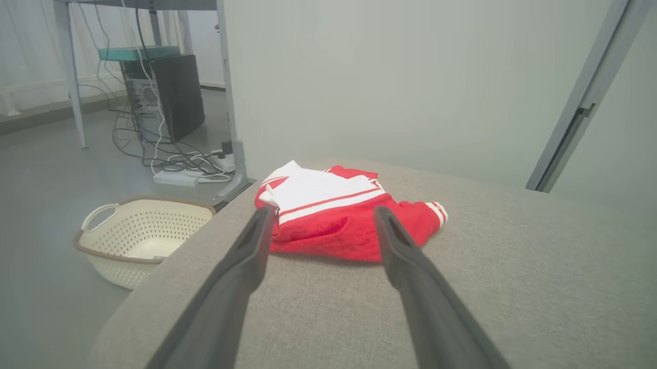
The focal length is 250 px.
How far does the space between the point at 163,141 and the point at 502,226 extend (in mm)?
1664

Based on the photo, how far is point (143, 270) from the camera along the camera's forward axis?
0.559 metres

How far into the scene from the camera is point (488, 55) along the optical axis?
1.895ft

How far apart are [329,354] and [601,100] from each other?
821mm

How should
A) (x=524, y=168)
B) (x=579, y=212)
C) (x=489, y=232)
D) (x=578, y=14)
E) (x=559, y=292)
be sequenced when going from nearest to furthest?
(x=559, y=292)
(x=489, y=232)
(x=579, y=212)
(x=578, y=14)
(x=524, y=168)

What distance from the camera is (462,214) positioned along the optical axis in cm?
33.9

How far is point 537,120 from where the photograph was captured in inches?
24.16

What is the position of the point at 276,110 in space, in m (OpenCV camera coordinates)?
(-0.165, -0.273, 0.796)

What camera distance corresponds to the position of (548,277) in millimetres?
249

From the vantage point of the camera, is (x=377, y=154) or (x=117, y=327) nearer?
(x=117, y=327)

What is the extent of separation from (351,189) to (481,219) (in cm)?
18.3

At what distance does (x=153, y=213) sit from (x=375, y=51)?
0.785 meters

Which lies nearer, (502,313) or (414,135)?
(502,313)

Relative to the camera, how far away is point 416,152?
0.739 meters

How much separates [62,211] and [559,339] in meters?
1.382

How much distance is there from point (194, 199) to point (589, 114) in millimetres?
1277

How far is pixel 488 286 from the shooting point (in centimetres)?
23.9

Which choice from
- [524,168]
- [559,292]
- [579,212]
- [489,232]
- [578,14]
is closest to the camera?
[559,292]

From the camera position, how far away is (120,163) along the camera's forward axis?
48.14 inches

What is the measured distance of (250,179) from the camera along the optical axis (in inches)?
38.78

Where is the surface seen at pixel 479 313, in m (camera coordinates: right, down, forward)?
(0.132, 0.103, 0.215)

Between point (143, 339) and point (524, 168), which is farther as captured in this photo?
point (524, 168)

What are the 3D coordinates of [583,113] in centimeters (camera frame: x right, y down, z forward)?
(62.3, -20.4, 58.2)
